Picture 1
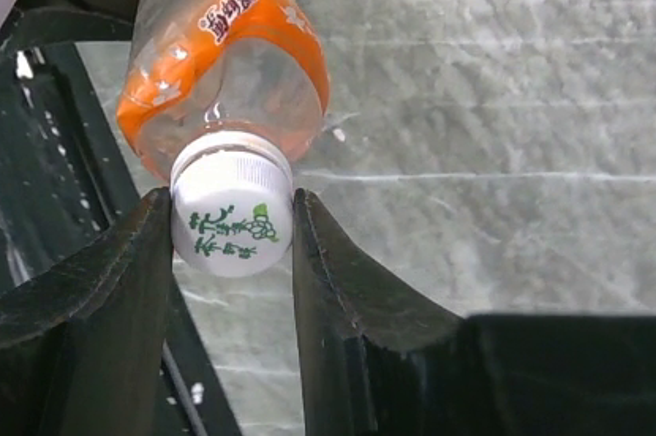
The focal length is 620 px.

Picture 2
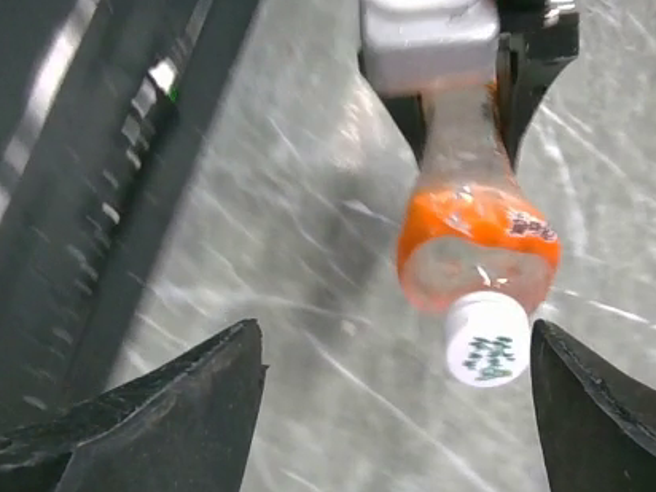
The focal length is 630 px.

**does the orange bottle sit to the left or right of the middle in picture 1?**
left

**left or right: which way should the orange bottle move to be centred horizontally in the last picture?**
left

